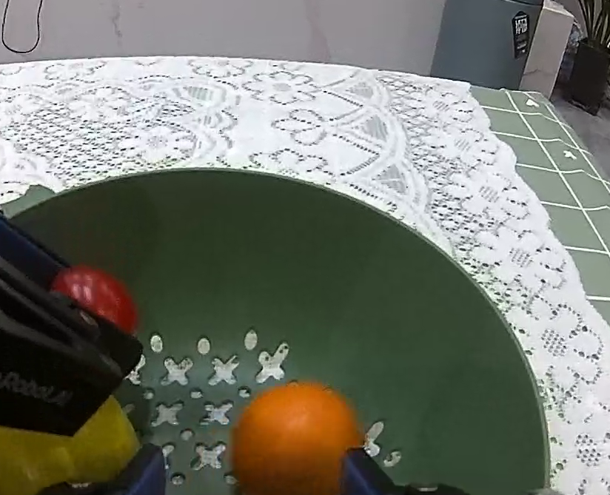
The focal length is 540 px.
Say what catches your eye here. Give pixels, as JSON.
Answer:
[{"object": "red fruit", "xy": [96, 291]}]

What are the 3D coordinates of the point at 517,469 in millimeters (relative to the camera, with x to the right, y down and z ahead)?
(60, 59, 137)

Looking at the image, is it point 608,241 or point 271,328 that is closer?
point 271,328

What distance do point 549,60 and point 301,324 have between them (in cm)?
159.6

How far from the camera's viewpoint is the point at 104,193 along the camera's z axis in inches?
7.75

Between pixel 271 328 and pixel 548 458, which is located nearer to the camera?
pixel 548 458

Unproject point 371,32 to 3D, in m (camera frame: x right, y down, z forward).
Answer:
(0.193, -0.603, 1.464)

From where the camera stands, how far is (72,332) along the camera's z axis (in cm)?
11.1

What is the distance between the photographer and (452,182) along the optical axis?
37.8cm

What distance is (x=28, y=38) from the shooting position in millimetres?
1388

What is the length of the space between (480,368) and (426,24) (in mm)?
1469

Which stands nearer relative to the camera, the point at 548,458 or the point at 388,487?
the point at 388,487

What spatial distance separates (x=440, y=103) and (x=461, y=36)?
0.974m

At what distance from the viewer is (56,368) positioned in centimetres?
9.2

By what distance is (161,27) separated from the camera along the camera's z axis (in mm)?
1423

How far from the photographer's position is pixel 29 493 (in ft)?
0.414

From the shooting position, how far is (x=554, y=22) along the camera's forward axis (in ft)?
4.636

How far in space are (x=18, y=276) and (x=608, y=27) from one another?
188.2 centimetres
